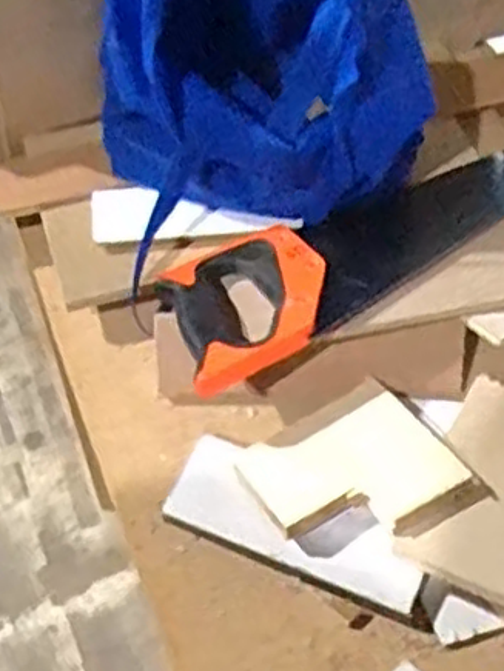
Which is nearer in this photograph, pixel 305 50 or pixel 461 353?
pixel 305 50

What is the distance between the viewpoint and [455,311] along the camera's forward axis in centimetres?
68.8

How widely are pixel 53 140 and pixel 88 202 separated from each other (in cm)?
7.1

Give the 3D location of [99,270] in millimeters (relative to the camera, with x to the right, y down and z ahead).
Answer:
(-124, -53, 734)

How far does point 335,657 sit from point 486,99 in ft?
1.734

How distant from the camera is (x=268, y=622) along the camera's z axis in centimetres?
61.7

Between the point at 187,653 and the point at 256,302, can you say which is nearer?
the point at 187,653

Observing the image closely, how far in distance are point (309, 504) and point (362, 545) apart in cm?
4.8

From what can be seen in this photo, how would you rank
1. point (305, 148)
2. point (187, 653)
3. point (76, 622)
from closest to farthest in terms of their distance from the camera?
point (187, 653) < point (305, 148) < point (76, 622)

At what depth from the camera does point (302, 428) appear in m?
0.669

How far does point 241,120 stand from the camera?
65.9 cm

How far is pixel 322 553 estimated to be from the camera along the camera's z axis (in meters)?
0.631

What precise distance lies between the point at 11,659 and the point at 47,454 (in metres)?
0.340

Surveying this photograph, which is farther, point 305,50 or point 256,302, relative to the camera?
point 256,302

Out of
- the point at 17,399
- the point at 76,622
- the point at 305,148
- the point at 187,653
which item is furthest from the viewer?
the point at 17,399

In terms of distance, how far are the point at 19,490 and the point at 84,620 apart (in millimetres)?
244

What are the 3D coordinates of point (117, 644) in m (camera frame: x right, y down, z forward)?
(-0.209, 0.481, 1.401)

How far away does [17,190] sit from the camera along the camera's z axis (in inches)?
30.05

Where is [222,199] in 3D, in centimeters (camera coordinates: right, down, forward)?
(-2.3, -11.0, 72.5)

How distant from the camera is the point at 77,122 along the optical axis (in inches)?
31.75

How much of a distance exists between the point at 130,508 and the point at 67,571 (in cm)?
85.0

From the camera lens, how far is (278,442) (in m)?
0.660

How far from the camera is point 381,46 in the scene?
0.628m
